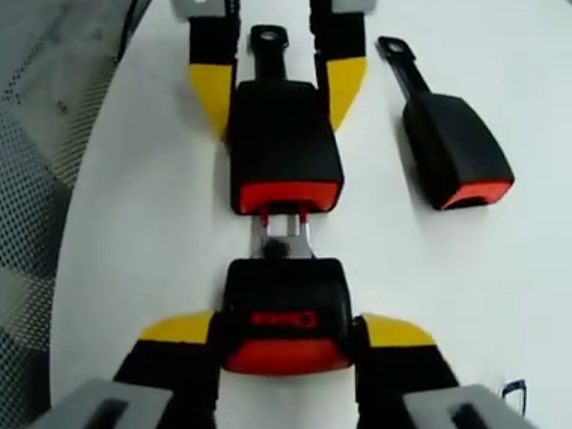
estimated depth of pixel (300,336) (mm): 105
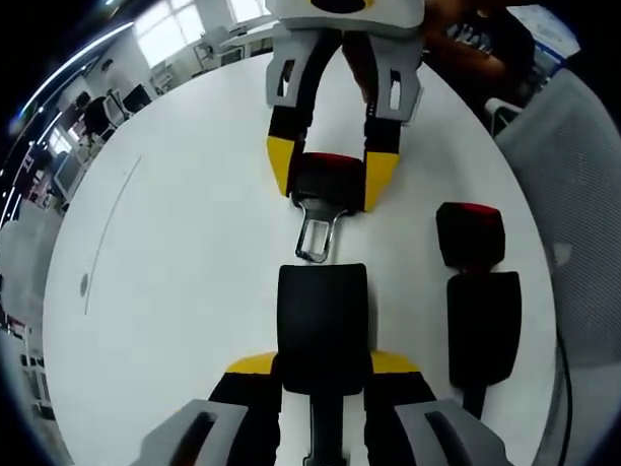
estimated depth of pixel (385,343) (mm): 121
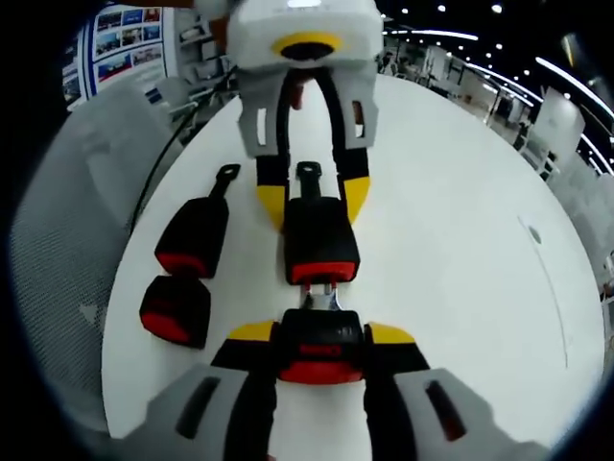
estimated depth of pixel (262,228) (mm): 180
